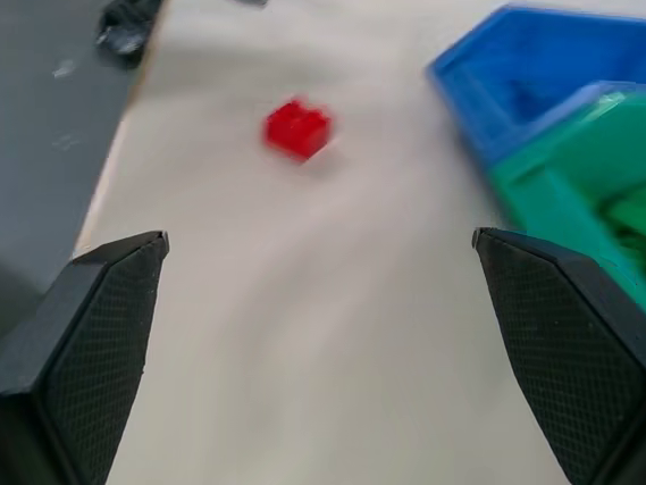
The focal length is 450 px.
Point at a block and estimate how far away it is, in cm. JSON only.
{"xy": [296, 128], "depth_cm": 26.4}
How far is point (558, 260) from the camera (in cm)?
7.4
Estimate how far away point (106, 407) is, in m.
0.069
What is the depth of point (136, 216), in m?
0.228
